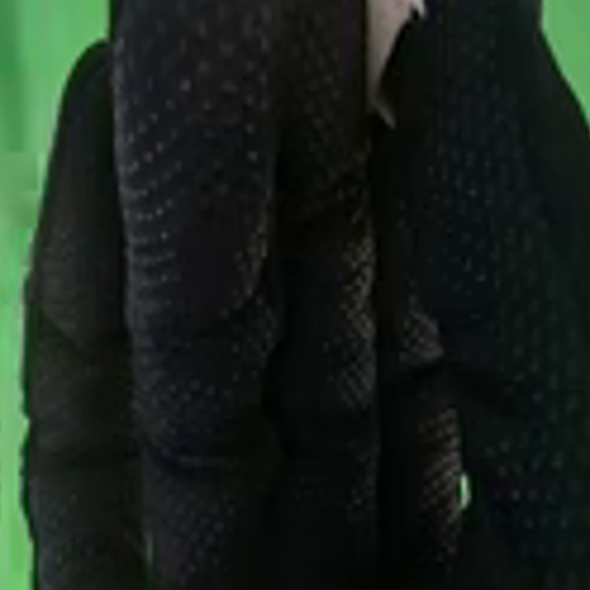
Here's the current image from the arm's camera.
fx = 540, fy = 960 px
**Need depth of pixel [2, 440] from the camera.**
About 123.5 cm.

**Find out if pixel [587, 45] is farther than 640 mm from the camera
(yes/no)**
yes

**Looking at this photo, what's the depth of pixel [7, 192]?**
Approximately 113.4 cm.

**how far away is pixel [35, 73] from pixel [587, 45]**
About 112.9 cm apart.

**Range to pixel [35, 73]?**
Close to 110.6 cm.

